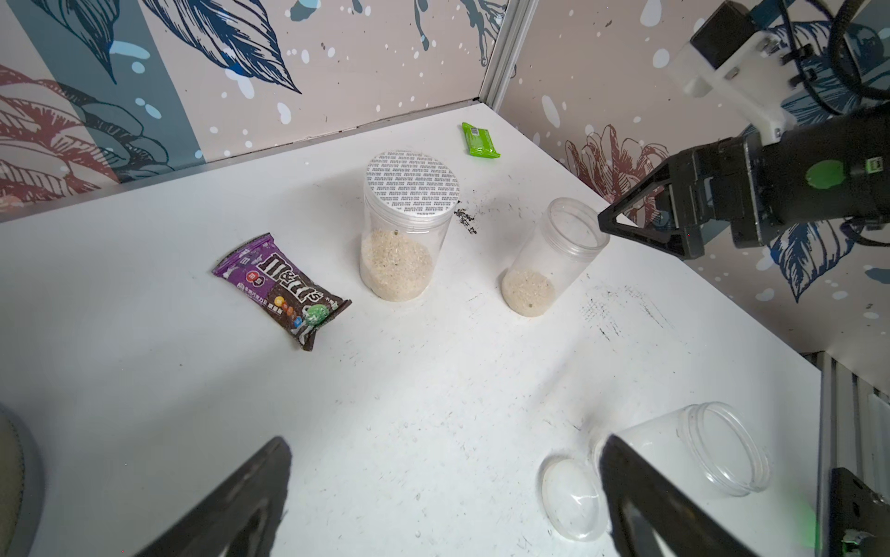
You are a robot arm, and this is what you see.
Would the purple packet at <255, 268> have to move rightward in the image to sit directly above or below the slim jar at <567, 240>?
yes
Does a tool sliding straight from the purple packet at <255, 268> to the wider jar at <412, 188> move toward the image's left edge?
no
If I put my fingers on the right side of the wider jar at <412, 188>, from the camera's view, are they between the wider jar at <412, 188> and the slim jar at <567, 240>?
yes
